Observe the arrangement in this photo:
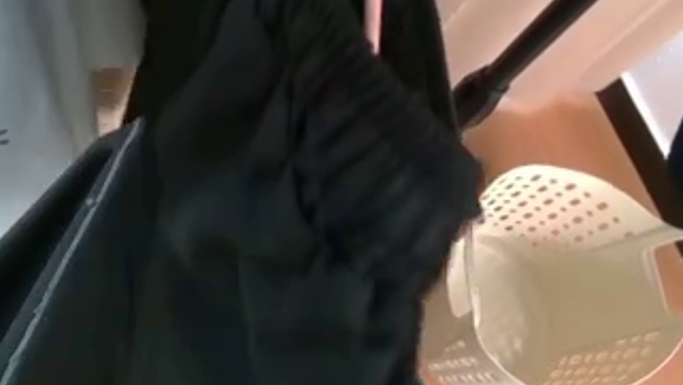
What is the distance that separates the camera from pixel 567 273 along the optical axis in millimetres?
1338

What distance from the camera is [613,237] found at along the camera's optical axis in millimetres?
1232

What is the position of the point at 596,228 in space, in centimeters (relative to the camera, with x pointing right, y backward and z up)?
(46.5, -124.9, -6.5)

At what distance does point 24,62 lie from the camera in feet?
1.347

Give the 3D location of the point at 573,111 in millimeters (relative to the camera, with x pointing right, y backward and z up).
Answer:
(553, -1629, 194)

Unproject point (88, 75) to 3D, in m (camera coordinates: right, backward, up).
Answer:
(-0.192, -0.530, 0.090)

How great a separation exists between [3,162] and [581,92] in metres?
1.408

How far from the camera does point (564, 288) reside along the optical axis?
1346 millimetres

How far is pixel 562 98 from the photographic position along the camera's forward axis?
1629 millimetres

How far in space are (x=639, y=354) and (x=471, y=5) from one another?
66.1 centimetres

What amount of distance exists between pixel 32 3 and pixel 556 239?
3.684ft

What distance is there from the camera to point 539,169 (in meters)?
1.157

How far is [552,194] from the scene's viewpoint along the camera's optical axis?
1.227 meters

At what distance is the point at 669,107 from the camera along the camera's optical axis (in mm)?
1480

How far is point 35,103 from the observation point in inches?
18.16
